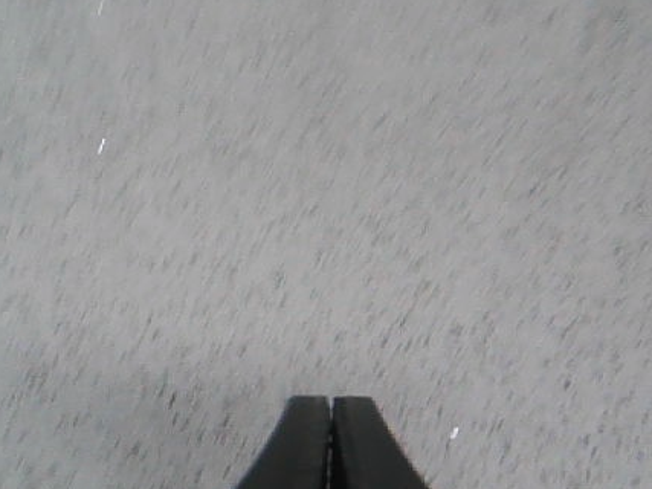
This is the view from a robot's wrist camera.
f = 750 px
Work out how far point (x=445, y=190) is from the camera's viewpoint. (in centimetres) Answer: 34.4
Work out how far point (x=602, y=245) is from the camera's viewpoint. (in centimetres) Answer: 32.5
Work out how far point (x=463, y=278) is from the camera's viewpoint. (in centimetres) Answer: 31.2
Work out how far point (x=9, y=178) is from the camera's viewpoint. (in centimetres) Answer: 34.7
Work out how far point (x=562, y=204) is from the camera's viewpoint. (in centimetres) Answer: 34.0
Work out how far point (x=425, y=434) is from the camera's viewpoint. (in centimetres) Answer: 26.8
